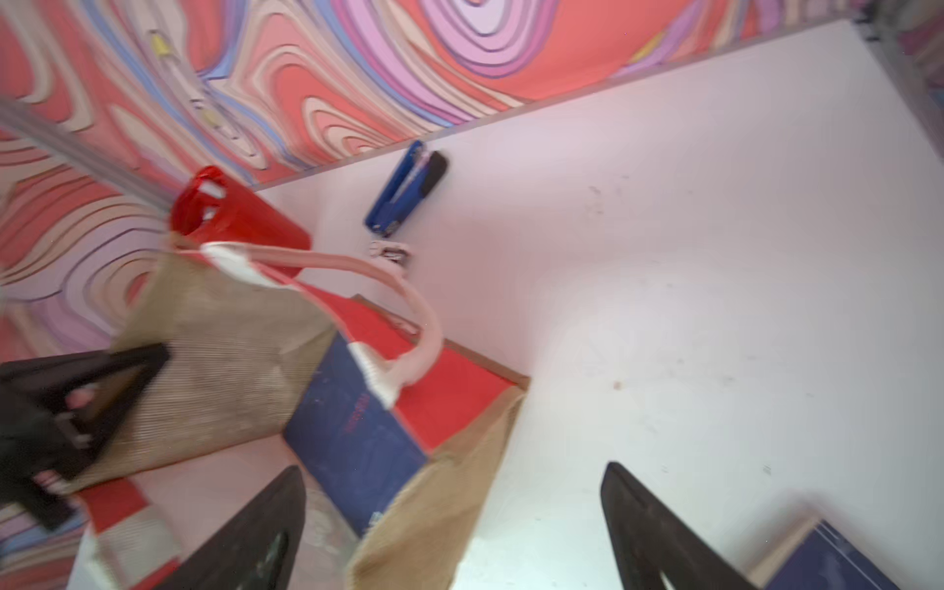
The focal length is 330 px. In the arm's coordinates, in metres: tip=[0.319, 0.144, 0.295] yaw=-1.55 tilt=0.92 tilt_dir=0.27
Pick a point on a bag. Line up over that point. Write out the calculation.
Bag: at (253, 324)
Where the gripper would land: (542, 461)
Gap right in the picture ≈ -0.237 m
Gap up in the picture ≈ 0.108 m
Picture right, in the arm's axes = (cos(yaw), sin(yaw)) = (cos(-1.55), sin(-1.55)) = (0.021, -1.000)
Picture up, in the arm's axes = (-sin(yaw), cos(yaw)) = (1.000, 0.021)
Move = gap right × picture right + gap up × picture up = -0.237 × (0.021, -1.000) + 0.108 × (1.000, 0.021) = (0.103, 0.239) m
Goal = tip + move = (0.319, 0.144) + (0.103, 0.239) = (0.422, 0.383) m
Distance to move = √(0.103² + 0.239²) = 0.260 m
Lined up before moving (within 0.02 m)? 0.260 ≥ 0.02, so no
